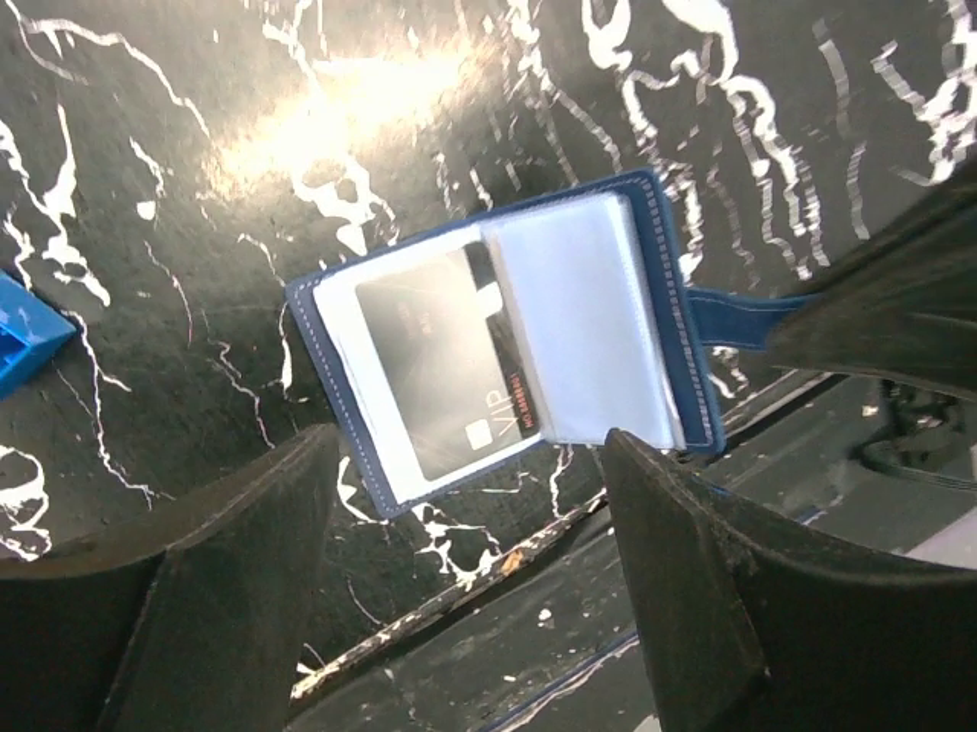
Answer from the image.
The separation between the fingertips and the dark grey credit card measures 4 inches.
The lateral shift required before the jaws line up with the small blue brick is 5 inches to the left.
